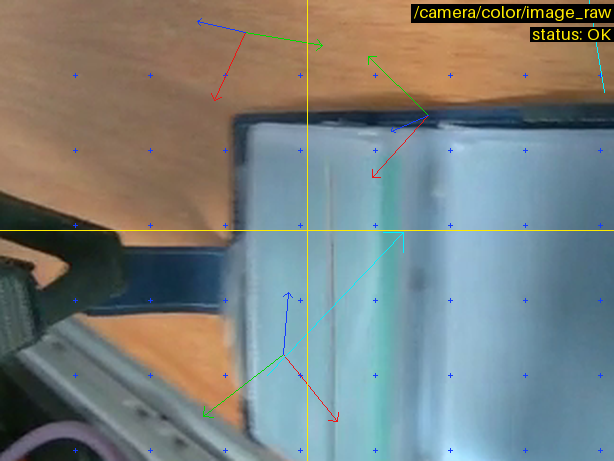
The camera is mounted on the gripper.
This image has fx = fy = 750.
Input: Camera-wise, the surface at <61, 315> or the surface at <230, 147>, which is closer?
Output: The surface at <61, 315>
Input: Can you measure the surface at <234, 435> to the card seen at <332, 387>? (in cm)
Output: Approximately 10.4 centimetres
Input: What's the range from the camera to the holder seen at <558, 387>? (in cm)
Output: Approximately 14.3 centimetres
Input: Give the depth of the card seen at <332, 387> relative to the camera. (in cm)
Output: Approximately 19.1 centimetres
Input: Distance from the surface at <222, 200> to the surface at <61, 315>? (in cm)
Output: Approximately 6.7 centimetres
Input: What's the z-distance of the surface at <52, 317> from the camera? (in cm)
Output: Approximately 19.5 centimetres
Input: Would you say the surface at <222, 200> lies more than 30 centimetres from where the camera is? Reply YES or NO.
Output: NO
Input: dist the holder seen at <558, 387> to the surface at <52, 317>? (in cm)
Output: Approximately 12.7 centimetres
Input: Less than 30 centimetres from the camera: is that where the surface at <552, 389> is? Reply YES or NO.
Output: YES
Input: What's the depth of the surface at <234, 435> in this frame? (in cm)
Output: Approximately 28.1 centimetres
